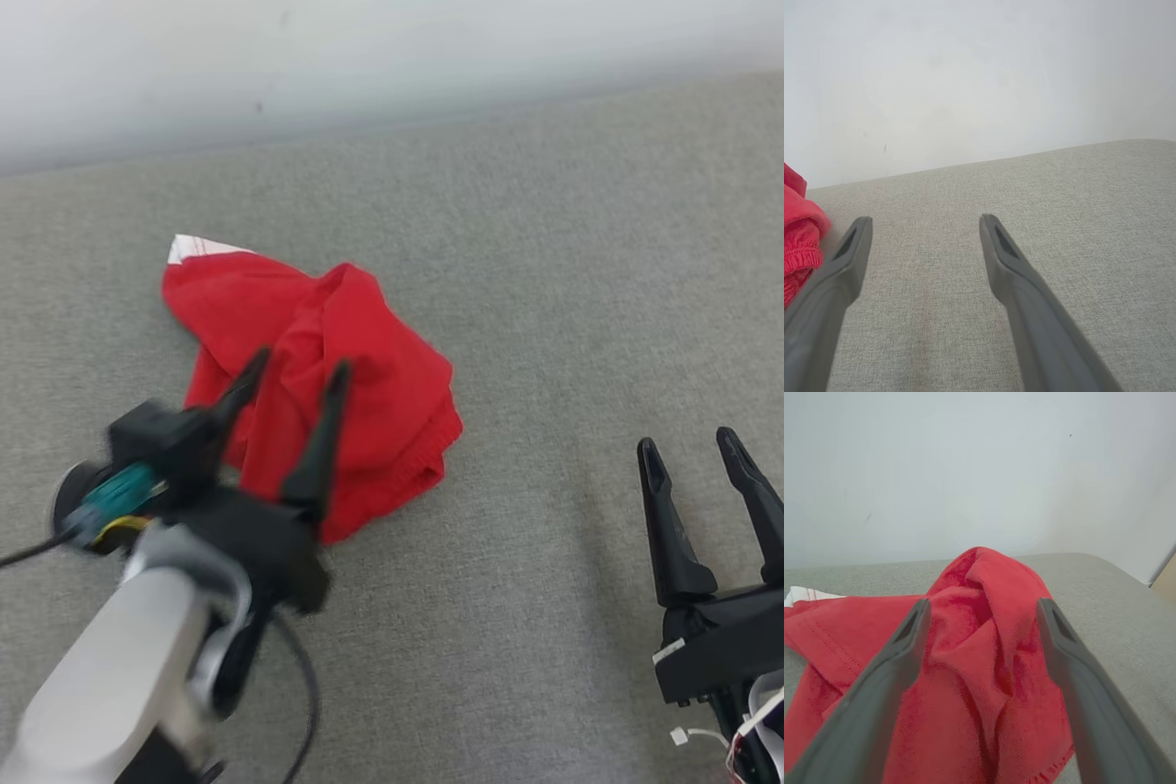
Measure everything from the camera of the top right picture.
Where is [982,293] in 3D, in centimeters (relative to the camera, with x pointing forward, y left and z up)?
(19.7, -0.2, -7.3)

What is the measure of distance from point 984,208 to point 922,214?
69 mm

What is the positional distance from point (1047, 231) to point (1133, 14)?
0.478 m

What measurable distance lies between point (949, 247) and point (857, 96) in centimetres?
42.7

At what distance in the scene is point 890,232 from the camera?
0.267 metres

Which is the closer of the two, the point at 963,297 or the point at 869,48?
the point at 963,297

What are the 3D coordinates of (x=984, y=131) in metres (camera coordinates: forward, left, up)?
(0.582, -0.008, 0.135)

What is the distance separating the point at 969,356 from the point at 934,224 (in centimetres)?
14.0

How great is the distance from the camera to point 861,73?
19.56 inches

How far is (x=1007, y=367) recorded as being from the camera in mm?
154

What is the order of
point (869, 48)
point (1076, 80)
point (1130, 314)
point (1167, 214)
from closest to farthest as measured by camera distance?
point (1130, 314), point (1167, 214), point (869, 48), point (1076, 80)

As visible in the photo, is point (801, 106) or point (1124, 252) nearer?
point (1124, 252)

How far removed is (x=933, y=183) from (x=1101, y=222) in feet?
0.687

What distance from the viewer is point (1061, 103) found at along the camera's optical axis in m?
0.575

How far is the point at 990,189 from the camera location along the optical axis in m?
0.333

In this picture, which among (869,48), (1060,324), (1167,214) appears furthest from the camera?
(869,48)

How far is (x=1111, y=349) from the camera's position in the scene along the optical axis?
16.2cm

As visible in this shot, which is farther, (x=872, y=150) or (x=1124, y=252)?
(x=872, y=150)

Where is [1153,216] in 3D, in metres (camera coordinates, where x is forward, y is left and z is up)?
(0.266, -0.157, -0.019)

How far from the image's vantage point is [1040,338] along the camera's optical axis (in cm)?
6.4

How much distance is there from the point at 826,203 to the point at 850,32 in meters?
0.327

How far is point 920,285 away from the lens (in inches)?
8.11

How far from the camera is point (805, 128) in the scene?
0.525 m
